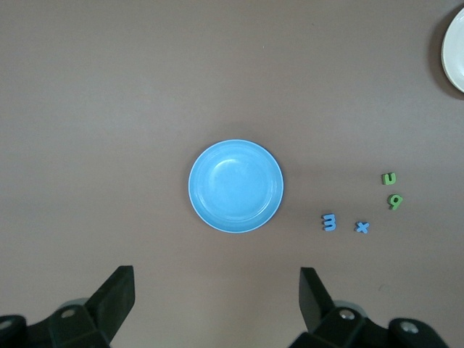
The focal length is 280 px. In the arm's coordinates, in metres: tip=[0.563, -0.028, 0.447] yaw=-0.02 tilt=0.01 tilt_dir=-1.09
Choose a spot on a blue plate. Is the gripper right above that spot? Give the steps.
Blue plate: at (235, 180)
Where the gripper would land: (228, 185)
Gap right in the picture ≈ 0.015 m
Gap up in the picture ≈ 0.010 m
Picture right, in the arm's axes = (cos(yaw), sin(yaw)) = (cos(-0.02), sin(-0.02)) = (1.000, -0.020)
Picture up, in the arm's axes = (-sin(yaw), cos(yaw)) = (0.020, 1.000)
Move = gap right * picture right + gap up * picture up = 0.015 * (1.000, -0.020) + 0.010 * (0.020, 1.000) = (0.015, 0.010) m
Target = tip + move = (0.563, -0.028) + (0.015, 0.010) = (0.578, -0.018) m
Distance to move = sqrt(0.015^2 + 0.010^2) = 0.018 m
Lined up (within 0.02 m)? 0.018 < 0.02, so yes
